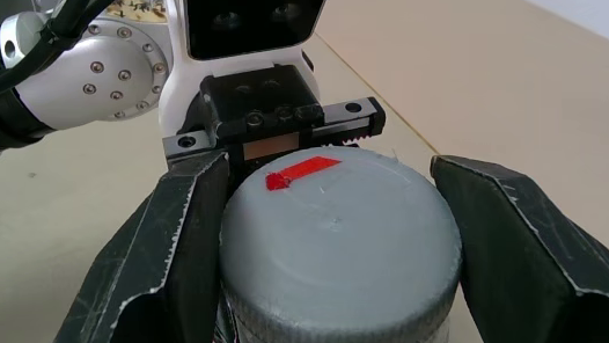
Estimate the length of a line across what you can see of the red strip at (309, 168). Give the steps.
Actual size ≈ 1.6 cm
Edge pixels: (267, 184), (334, 159)
Size in the image = √((334 − 267)² + (184 − 159)²) = 72 px
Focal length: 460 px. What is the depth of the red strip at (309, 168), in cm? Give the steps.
Distance = focal length × actual size ÷ size in the image = 460 × 1.6 ÷ 72 = 10.2 cm
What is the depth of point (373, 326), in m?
0.071
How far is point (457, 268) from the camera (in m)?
0.080
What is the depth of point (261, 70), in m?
0.152
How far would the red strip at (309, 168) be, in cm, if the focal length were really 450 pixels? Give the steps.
Distance = focal length × actual size ÷ size in the image = 450 × 1.6 ÷ 72 = 10.0 cm
